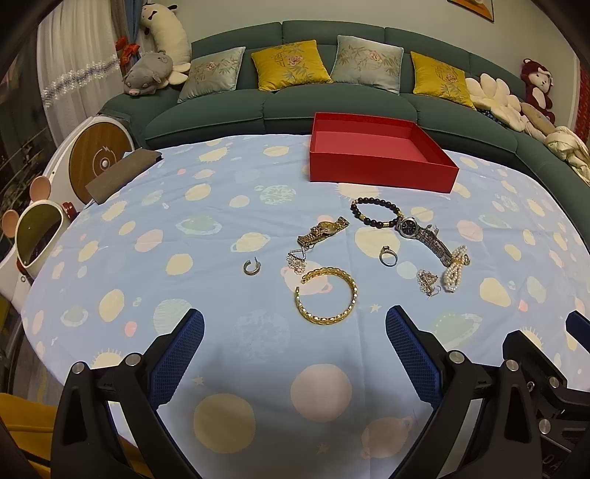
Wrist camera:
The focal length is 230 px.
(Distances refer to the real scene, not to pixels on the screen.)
Find the distance between the spot at pixel column 370, row 59 and the spot at pixel column 107, row 299. A rough figure will do. Don't use digits.
One hundred fifty centimetres.
Given the spot at pixel column 446, row 85 and the spot at pixel column 316, row 288, return the one farther from the camera.
The spot at pixel column 446, row 85.
Let me know the depth of the spot at pixel column 167, row 209. A rough figure will do. Don't use digits.
Thirty-two centimetres.
Tell me how far into the scene the spot at pixel column 421, row 72 sits, measured from the camera. A rough figure will do. Don't use digits.
Ninety-two centimetres.
Compared to the spot at pixel column 326, row 314, how much farther from the lens is the spot at pixel column 370, row 59? A rough figure will do. Don't use digits.
Seventy-three centimetres.
The spot at pixel column 107, row 299: more than 49 centimetres from the lens or not? Write 1 for yes and 0 for no.
0
How far from the spot at pixel column 326, row 314 is the spot at pixel column 446, row 85? A rough figure will do. Don't use digits.
One hundred fifty centimetres.
